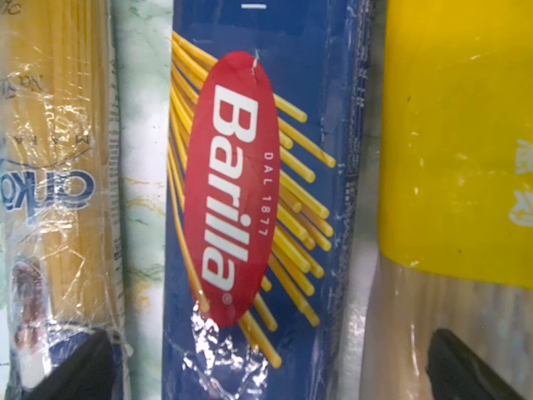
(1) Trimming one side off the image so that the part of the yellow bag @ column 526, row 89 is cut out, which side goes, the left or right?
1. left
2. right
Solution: 2. right
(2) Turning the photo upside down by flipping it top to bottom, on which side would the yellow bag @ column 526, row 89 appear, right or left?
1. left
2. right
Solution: 2. right
